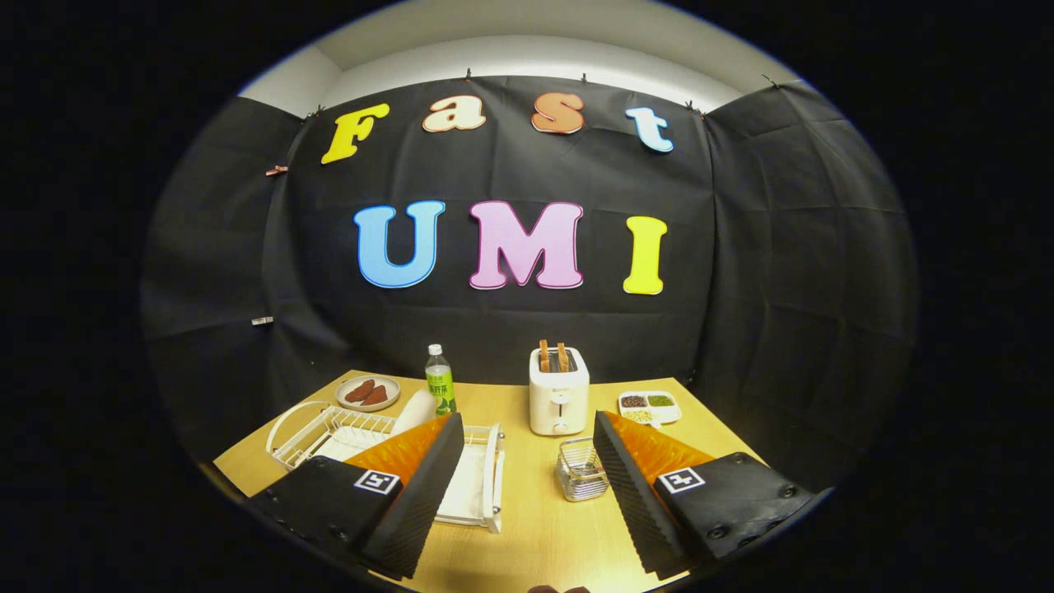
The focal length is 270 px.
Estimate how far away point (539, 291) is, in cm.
82.0
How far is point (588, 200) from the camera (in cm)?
79.9
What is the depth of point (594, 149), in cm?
77.6
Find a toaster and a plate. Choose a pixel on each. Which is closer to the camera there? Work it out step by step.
Toaster: at (557, 388), depth ~ 48.7 cm
Plate: at (346, 388), depth ~ 62.1 cm
Compare the depths: 48.7 < 62.1
Answer: toaster
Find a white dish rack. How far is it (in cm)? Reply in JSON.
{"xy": [342, 431], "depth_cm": 43.2}
